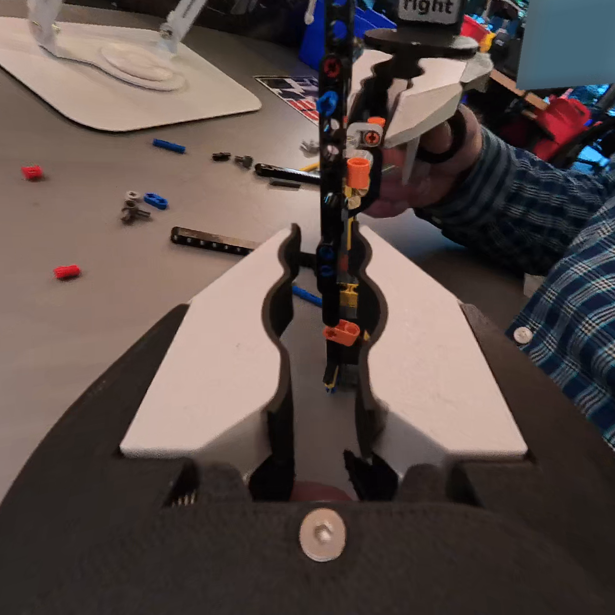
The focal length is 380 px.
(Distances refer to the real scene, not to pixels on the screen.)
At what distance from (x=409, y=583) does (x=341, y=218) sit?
0.10 m

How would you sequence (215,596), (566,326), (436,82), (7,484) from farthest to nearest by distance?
(566,326) → (436,82) → (7,484) → (215,596)

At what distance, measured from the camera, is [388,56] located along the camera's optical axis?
0.658ft

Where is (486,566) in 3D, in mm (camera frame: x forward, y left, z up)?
(49, -22, -31)

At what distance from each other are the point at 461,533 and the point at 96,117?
0.34m

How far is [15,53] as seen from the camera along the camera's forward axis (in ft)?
0.96

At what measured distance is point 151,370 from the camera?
80mm

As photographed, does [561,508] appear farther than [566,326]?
No

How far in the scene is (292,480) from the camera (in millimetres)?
181

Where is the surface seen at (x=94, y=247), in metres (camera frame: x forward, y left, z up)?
(0.216, 0.117, 0.035)

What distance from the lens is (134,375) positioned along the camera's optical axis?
79 millimetres

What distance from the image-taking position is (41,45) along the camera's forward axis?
306 millimetres

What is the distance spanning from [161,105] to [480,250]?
342mm

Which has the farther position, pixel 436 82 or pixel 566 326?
pixel 566 326

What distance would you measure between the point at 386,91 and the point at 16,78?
27.6 centimetres

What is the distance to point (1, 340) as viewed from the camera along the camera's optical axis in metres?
0.17

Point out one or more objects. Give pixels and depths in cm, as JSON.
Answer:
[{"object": "black Technic beam assembly", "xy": [332, 157], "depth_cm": 11.3}]

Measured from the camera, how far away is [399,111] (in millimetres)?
153
